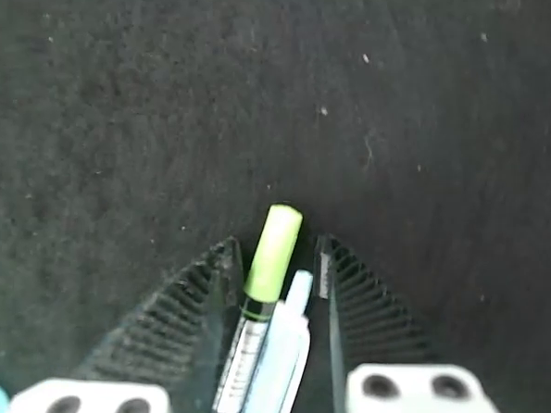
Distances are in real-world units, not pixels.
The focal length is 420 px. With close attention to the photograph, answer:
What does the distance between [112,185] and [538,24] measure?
129 millimetres

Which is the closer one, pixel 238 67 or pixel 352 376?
pixel 352 376

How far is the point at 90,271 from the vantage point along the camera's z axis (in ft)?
0.424

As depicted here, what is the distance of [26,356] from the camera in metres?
0.134

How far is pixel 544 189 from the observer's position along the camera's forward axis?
123 mm

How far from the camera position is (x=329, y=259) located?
115mm

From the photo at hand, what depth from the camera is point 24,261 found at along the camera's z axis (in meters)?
0.129

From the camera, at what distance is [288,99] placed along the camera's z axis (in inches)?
4.72

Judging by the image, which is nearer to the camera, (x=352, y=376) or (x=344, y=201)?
(x=352, y=376)

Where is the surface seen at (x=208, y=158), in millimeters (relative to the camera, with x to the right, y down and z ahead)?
(-20, -14, 123)

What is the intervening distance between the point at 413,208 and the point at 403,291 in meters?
0.026

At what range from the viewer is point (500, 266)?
0.127 m

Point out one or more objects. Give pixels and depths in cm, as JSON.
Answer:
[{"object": "pale blue pen", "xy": [288, 335], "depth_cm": 12.4}, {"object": "green-capped pen", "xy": [272, 244], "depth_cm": 12.1}]

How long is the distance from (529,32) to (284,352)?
4.50 inches

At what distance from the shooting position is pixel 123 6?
11.6cm

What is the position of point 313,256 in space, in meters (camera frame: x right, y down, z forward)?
(0.011, 0.015, 0.126)
